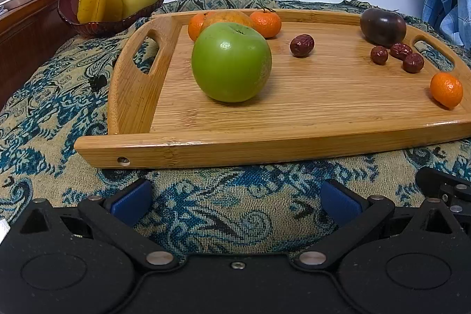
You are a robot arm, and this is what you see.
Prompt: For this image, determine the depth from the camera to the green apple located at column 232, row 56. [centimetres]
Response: 17.2 cm.

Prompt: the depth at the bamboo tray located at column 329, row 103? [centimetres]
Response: It's roughly 20.4 cm from the lens.

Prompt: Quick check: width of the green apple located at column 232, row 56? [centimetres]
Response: Approximately 5.8 cm.

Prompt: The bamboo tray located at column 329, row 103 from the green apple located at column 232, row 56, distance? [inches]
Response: 3.5 in

